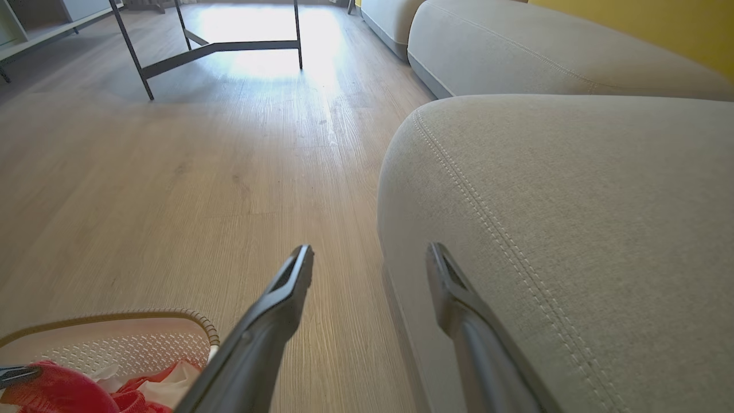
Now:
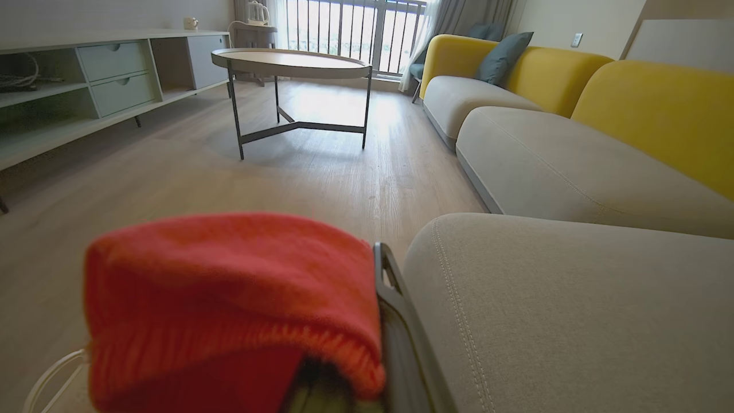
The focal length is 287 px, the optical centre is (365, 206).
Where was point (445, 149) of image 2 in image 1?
[395, 60]
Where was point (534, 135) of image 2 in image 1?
[498, 18]
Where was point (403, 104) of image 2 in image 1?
[338, 16]
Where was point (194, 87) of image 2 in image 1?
[68, 19]
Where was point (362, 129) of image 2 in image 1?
[296, 44]
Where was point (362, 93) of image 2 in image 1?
[288, 7]
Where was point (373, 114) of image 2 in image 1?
[304, 29]
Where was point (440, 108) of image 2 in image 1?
[382, 10]
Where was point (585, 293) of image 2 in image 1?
[636, 161]
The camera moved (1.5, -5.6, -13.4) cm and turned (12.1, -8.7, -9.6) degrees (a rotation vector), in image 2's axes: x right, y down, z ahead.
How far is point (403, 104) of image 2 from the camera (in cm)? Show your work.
Match in image 1: (338, 16)
Lens distortion: small
Corrected for the turn = (338, 16) rotated by (-12.1, 8.7, 9.6) degrees = (406, 95)
Shift in y = 95 - 104 = -9 px, too small to triangulate
Depth by eye ≈ 292.0 cm
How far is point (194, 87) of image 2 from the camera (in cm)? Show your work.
Match in image 1: (68, 19)
Lens distortion: too large to triangulate
Depth by eye ≈ 189.9 cm
